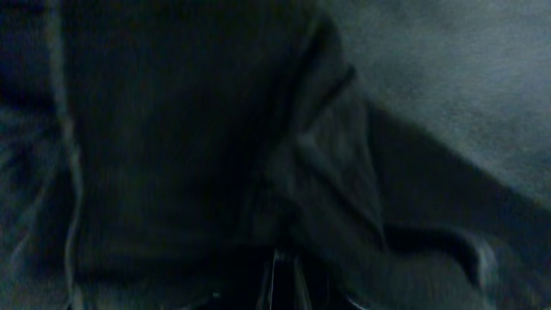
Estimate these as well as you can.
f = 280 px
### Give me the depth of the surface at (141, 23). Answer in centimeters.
Approx. 11.9 centimetres.

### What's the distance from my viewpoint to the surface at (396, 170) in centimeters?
Approx. 13.5 centimetres.

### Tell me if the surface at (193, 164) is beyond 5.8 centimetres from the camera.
Yes.

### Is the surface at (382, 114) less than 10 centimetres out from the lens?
No.

